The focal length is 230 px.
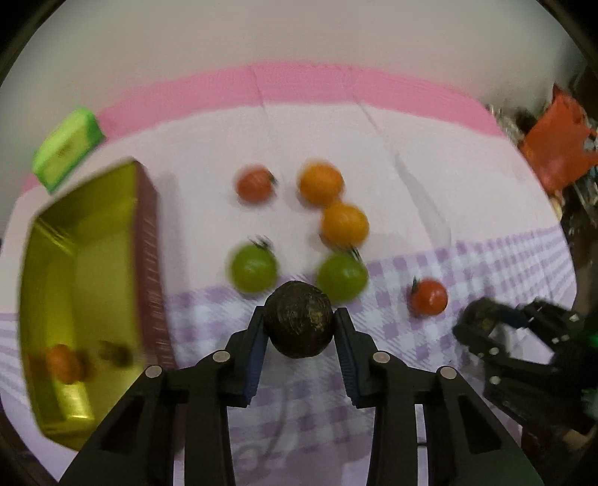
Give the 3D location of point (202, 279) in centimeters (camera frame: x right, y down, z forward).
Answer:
(-7.6, 2.1, 16.9)

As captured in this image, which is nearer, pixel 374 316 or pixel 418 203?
pixel 374 316

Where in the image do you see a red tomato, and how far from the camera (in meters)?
[254, 183], 0.182 meters

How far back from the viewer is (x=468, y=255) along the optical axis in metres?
0.187

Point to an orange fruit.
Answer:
(62, 362)

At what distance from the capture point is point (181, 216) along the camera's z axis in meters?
0.190

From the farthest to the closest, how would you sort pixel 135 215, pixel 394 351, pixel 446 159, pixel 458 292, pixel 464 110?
pixel 464 110, pixel 446 159, pixel 458 292, pixel 394 351, pixel 135 215

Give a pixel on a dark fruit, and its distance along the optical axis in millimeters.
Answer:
[299, 324], 103 millimeters

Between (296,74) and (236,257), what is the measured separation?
0.367 m

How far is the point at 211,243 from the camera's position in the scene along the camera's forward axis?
18.2 cm

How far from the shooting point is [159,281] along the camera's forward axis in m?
0.159

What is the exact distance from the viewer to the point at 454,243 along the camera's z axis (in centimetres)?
20.0

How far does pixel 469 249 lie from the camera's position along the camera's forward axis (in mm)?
191

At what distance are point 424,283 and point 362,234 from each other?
63 millimetres

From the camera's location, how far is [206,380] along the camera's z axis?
0.213 feet

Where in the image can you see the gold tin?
[78, 261]

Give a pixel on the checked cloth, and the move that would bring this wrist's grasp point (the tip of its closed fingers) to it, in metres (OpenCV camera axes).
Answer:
[392,329], offset (0.074, 0.026, 0.034)

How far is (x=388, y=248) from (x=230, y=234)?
138 mm

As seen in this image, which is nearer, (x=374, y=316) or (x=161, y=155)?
(x=374, y=316)

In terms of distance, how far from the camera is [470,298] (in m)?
0.176

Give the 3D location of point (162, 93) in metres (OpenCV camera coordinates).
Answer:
(-0.249, -0.290, 0.287)

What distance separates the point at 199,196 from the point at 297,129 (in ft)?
0.464
